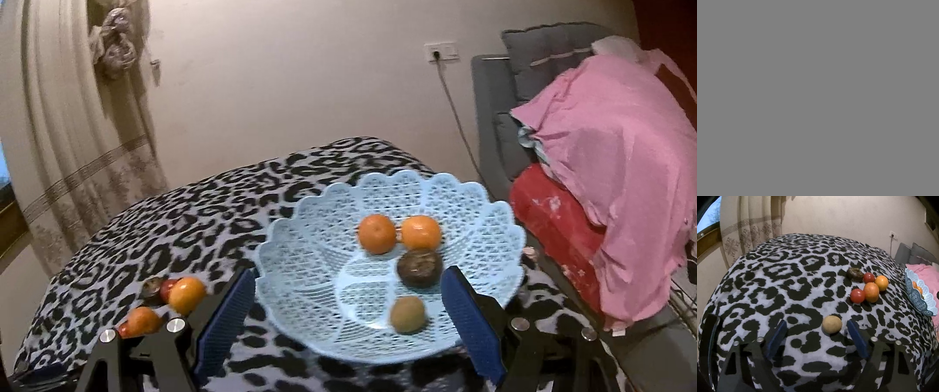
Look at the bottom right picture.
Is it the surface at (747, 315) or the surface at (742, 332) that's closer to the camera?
the surface at (742, 332)
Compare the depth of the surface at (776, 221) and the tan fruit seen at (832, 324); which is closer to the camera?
the tan fruit seen at (832, 324)
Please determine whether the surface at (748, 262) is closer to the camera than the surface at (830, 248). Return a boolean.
true
